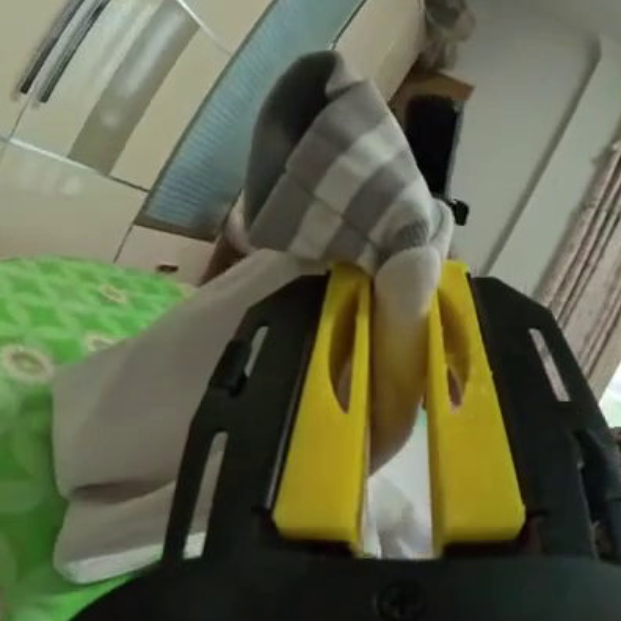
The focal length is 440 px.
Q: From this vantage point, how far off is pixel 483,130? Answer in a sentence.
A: I'd estimate 263 cm.
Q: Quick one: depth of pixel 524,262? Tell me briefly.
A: About 250 cm.
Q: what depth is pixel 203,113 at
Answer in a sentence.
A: It's 127 cm away.
